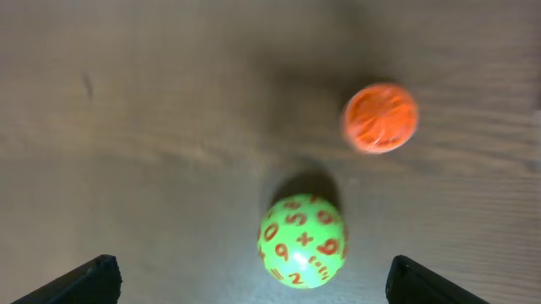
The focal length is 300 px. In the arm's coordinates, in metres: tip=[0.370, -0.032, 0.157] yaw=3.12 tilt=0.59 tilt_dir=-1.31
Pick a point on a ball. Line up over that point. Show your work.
Ball: at (302, 240)
Spot straight below the gripper: (275, 234)
Offset right in the picture ≈ 0.017 m
Offset up in the picture ≈ -0.003 m
Picture right, in the arm's axes = (cos(yaw), sin(yaw)) = (cos(3.12), sin(3.12)) = (-1.000, 0.022)
Picture up, in the arm's axes = (-sin(yaw), cos(yaw)) = (-0.022, -1.000)
Move = offset right * picture right + offset up * picture up = 0.017 * (-1.000, 0.022) + (-0.003) * (-0.022, -1.000) = (-0.017, 0.003) m
Target = tip + move = (0.370, -0.032) + (-0.017, 0.003) = (0.353, -0.029) m
Length of the move = sqrt((-0.017)^2 + 0.003^2) = 0.017 m
Lined up to begin with (within 0.02 m)? 0.017 < 0.02, so yes
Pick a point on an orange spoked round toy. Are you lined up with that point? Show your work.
Orange spoked round toy: at (380, 116)
Spot straight below the gripper: (275, 234)
Offset right in the picture ≈ 0.076 m
Offset up in the picture ≈ 0.087 m
Picture right, in the arm's axes = (cos(yaw), sin(yaw)) = (cos(3.12), sin(3.12)) = (-1.000, 0.022)
Picture up, in the arm's axes = (-sin(yaw), cos(yaw)) = (-0.022, -1.000)
Move = offset right * picture right + offset up * picture up = 0.076 * (-1.000, 0.022) + 0.087 * (-0.022, -1.000) = (-0.078, -0.085) m
Target = tip + move = (0.370, -0.032) + (-0.078, -0.085) = (0.292, -0.117) m
Length of the move = sqrt((-0.078)^2 + (-0.085)^2) = 0.115 m
Lined up (within 0.02 m)? 0.115 >= 0.02, so no
